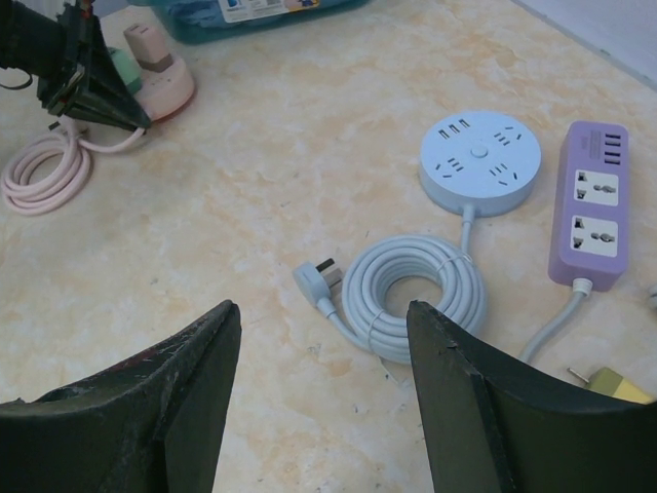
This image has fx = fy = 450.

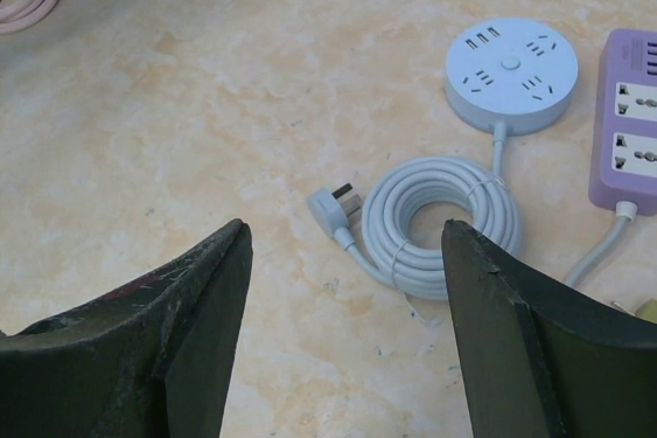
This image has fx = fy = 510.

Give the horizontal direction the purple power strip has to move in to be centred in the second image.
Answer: left
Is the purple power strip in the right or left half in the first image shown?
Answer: right
